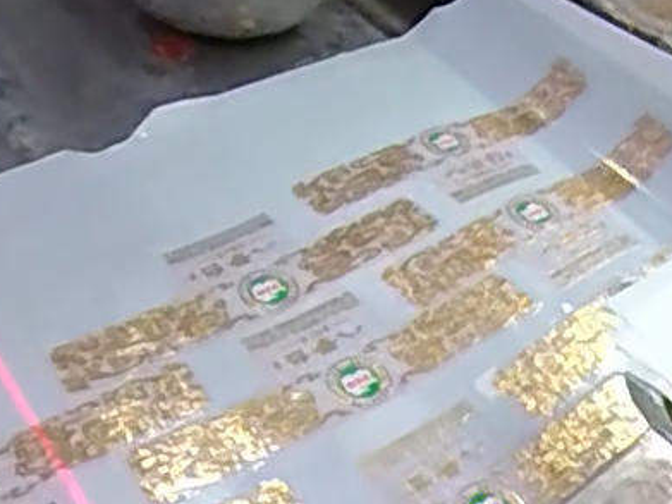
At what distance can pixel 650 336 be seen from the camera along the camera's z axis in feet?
1.086

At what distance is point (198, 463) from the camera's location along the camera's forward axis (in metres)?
0.364

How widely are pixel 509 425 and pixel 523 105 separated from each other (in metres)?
0.226

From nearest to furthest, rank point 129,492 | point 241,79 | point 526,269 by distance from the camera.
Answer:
point 129,492, point 526,269, point 241,79

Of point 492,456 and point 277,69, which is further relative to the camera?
point 277,69

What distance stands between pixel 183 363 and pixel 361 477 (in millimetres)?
85

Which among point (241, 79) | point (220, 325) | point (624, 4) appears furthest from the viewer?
point (624, 4)

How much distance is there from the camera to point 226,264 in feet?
1.436

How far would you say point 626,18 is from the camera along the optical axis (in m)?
0.584

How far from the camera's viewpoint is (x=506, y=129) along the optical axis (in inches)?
21.58

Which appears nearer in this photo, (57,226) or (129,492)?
(129,492)

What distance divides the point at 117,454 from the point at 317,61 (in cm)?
28.3

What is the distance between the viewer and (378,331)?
42.2cm

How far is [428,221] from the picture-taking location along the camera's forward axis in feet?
1.583

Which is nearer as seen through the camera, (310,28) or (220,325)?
(220,325)

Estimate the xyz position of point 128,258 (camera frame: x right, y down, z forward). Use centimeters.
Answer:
(-11.2, 0.4, 54.5)

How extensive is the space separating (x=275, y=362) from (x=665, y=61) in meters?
0.292

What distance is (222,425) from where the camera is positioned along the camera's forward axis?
14.86 inches

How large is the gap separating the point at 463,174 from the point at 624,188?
0.083 meters

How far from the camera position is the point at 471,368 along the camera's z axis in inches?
16.23

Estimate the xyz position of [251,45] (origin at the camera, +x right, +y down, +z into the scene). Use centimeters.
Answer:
(-4.8, -11.7, 57.2)

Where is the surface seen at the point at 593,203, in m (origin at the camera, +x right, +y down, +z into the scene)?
(0.129, -0.024, 0.504)

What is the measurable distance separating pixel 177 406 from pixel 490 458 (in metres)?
0.120
